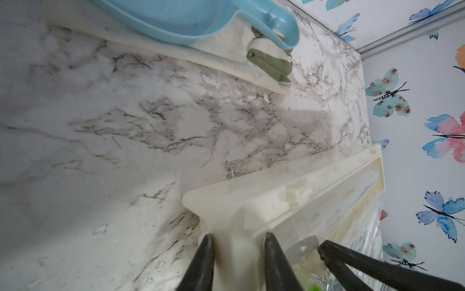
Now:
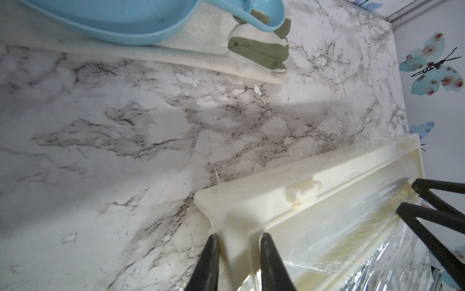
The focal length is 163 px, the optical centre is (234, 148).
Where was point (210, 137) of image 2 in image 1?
[228, 137]
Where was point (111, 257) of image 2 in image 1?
[137, 250]
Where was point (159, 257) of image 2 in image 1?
[181, 250]
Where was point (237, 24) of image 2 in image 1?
[254, 37]
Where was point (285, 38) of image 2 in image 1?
[290, 55]
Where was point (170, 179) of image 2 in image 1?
[193, 174]
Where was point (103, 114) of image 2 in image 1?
[137, 105]
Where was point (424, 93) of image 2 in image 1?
[382, 116]
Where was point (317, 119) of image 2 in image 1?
[309, 129]
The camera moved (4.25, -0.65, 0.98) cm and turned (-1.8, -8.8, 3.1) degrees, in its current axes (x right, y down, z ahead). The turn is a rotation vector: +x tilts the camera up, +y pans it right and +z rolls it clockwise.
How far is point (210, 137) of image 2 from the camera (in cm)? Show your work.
In image 1: (228, 137)
Lens distortion: small
Corrected for the turn = (228, 137) rotated by (1.8, 8.8, -3.1) degrees = (252, 131)
Parallax in x = 252 − 210 = 42 px
Pixels from centre = 252 − 234 = 18 px
Depth = (focal length × move right − pixels from centre × move ahead) ÷ parallax = (163 × 4.25 − 18 × 0.98) ÷ 42 = (692.75 − 17.64) ÷ 42 = 675.11 ÷ 42 = 16.1 cm
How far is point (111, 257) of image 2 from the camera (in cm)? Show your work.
In image 1: (137, 250)
Lens distortion: small, but non-square pixels can throw off triangulation
Depth by eye ≈ 11.7 cm
